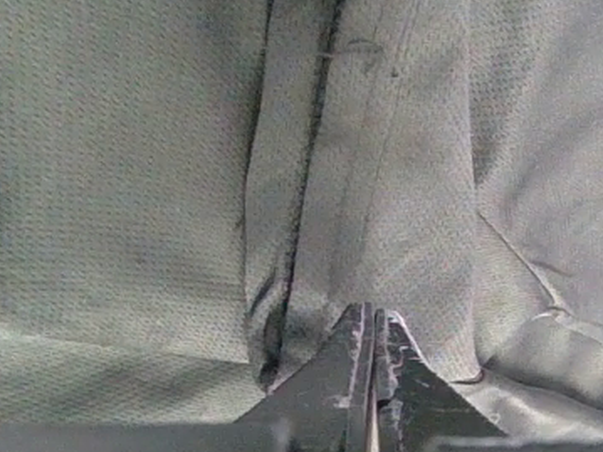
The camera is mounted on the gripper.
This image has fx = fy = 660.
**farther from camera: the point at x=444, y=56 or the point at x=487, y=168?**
The point at x=487, y=168.

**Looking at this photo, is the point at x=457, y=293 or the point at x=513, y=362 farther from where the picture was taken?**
The point at x=513, y=362.

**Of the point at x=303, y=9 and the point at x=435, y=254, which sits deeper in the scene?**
The point at x=435, y=254.

